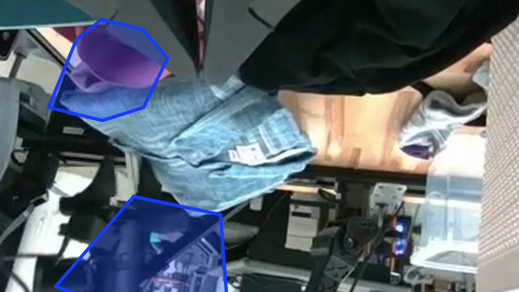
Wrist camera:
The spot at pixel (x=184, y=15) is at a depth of 9 cm.
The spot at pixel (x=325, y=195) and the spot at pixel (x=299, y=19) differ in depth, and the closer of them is the spot at pixel (x=299, y=19).
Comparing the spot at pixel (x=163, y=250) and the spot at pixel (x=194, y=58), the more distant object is the spot at pixel (x=163, y=250).
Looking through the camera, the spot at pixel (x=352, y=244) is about 71 cm away.
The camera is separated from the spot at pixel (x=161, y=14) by 7 cm.
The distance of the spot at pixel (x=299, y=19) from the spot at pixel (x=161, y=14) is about 30 cm.
